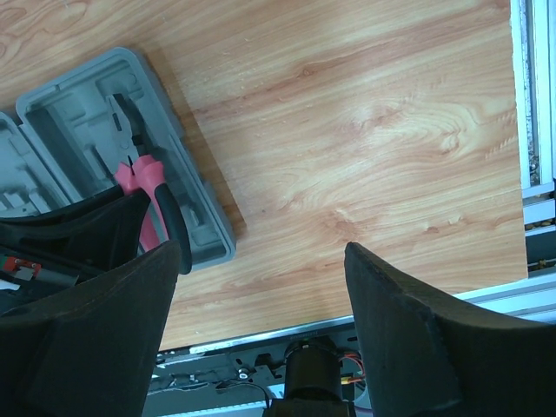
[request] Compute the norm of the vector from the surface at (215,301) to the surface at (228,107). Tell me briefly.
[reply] roughly 221 millimetres
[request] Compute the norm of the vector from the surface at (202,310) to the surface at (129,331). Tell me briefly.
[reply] roughly 312 millimetres
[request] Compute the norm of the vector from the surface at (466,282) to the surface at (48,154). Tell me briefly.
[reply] roughly 417 millimetres
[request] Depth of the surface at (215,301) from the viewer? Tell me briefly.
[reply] 388 millimetres, roughly.
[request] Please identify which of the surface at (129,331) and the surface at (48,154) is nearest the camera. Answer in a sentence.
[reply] That would be the surface at (129,331).
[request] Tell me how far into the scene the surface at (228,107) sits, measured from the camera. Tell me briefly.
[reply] About 286 millimetres from the camera.
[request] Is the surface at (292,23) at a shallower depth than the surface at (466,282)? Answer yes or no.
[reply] yes
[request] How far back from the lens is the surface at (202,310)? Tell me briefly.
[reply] 397 millimetres from the camera.
